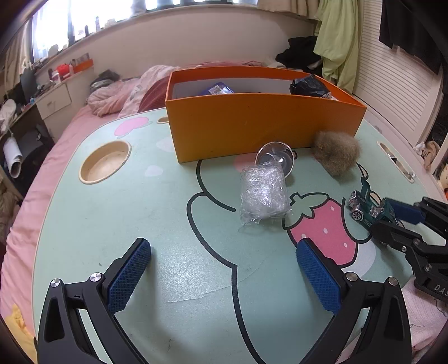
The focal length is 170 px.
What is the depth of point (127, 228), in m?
0.121
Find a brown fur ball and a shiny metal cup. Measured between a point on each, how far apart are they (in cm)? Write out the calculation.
Brown fur ball: pixel (335, 153), depth ≈ 14.2 cm
Shiny metal cup: pixel (275, 158), depth ≈ 14.2 cm
Gap across the image ≈ 6.6 cm
Depth gap = 14.2 - 14.2 = 0.0 cm
Total distance = sqrt(gap across the image^2 + depth gap^2) = sqrt(6.6^2 + 0.0^2) = 6.6 cm
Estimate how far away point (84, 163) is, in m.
0.176
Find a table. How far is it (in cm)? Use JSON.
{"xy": [140, 223], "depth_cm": 12.4}
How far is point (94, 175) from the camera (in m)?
0.166
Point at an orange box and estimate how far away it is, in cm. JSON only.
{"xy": [263, 125], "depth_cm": 15.0}
